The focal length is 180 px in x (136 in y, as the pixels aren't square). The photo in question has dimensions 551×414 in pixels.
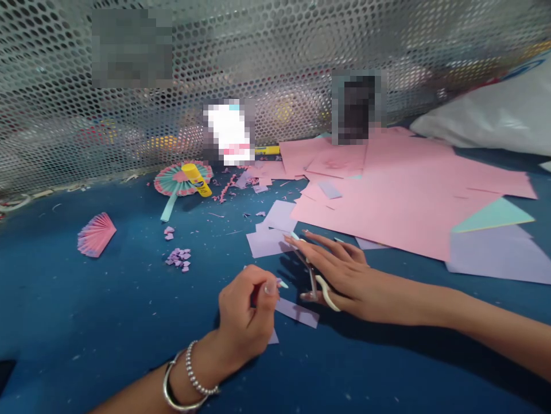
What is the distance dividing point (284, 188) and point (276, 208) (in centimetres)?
6.4

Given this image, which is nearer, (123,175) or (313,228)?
(313,228)

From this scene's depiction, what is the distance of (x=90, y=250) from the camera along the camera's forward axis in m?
0.265

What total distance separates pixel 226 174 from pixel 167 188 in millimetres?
142

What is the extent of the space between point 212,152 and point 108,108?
3.636 ft

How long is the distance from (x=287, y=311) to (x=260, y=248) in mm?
110

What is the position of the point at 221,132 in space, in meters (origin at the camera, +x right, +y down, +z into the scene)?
(-0.120, -0.221, 0.386)

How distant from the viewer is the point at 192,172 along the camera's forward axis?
28.4 cm

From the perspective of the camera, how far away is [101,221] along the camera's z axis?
30.4 cm

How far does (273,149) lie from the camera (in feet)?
1.423

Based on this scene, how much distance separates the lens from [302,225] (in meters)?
0.319

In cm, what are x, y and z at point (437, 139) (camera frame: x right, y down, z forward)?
(33.2, -19.0, 45.8)

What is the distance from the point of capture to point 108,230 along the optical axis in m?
0.297

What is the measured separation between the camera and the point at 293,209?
34.0 cm

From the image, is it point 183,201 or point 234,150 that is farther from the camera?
point 234,150

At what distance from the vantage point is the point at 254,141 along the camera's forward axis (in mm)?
423

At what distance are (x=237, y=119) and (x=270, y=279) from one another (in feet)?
1.430

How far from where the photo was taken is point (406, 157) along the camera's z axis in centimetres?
41.9

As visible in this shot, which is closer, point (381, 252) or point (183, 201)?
point (381, 252)

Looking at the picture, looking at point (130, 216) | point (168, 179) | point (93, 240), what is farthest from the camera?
point (168, 179)

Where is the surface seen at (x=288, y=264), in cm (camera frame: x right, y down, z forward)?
(1.7, 11.2, 27.6)

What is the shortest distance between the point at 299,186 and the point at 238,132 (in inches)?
8.60

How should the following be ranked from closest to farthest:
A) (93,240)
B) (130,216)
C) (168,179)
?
1. (93,240)
2. (130,216)
3. (168,179)
